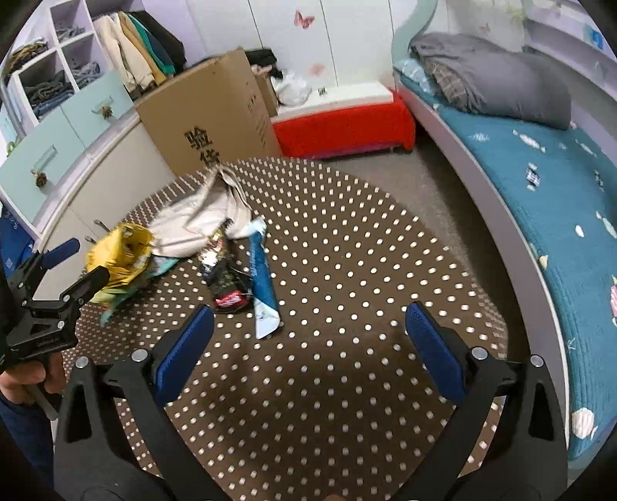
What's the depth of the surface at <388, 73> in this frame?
1201 millimeters
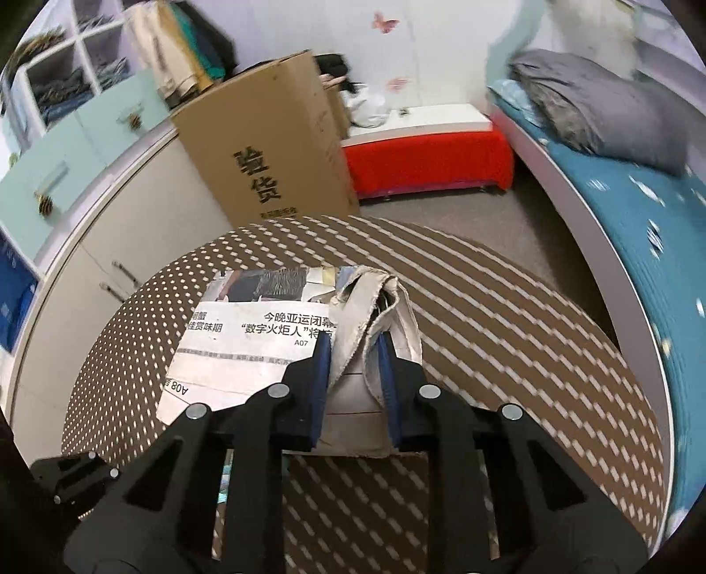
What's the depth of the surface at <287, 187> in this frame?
885 millimeters
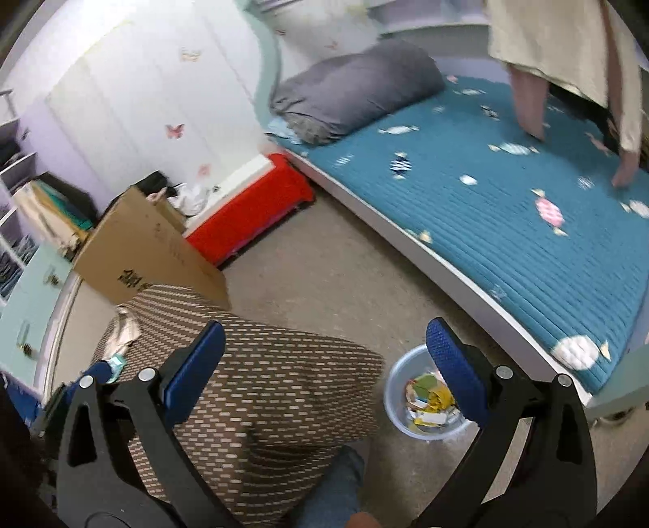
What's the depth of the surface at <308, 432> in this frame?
224 millimeters
